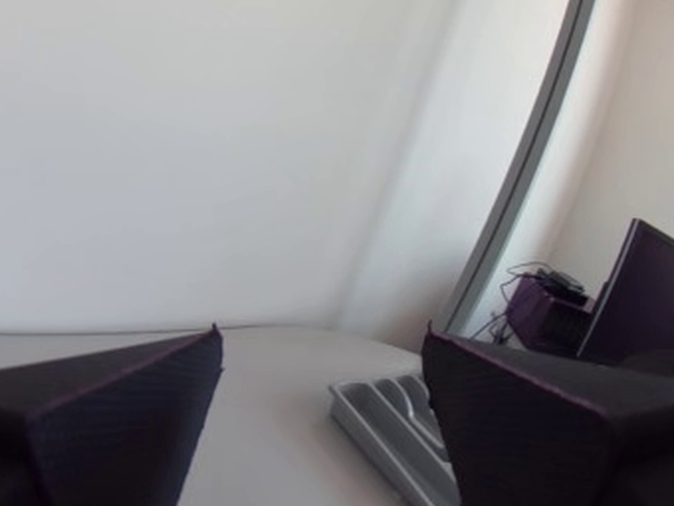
Could you estimate how far pixel column 573, row 268 is from the camera? Answer in millimetres. 2087 mm.
Is the camera more than 770 mm away from pixel column 8, row 96? True or false? False.
Depth of pixel column 423, row 209 from the viewer? Answer in millimetres. 1203 mm.
Please compute the straight-line distance between pixel column 573, row 268 and pixel column 659, row 233. Answer in millimetres. 1022 mm.
Pixel column 585, row 10 is how far from pixel column 181, row 328? Answer in millimetres. 1176 mm.
What's the depth of pixel column 181, row 328 in this frame? Answer in millimetres. 862 mm.
Which one is farther, camera-wise: pixel column 585, row 10 or pixel column 659, row 233? Pixel column 659, row 233.
What's the distance to pixel column 322, row 249 from the camera position? Answer in millimetres. 1017 mm.
